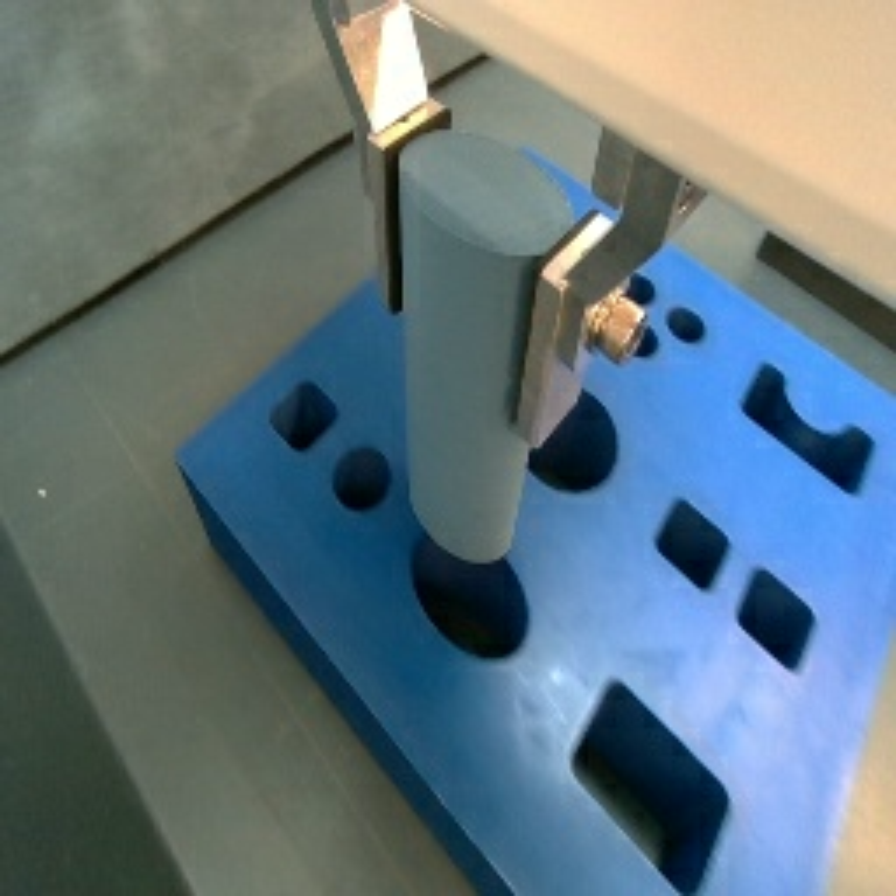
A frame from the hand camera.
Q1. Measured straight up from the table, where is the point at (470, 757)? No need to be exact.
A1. 49 mm

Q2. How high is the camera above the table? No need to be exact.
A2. 222 mm

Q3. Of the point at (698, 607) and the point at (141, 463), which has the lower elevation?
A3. the point at (141, 463)

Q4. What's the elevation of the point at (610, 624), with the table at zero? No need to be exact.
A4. 49 mm

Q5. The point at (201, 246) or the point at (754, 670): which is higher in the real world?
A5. the point at (754, 670)

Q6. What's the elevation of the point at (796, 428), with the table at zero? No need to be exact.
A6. 43 mm

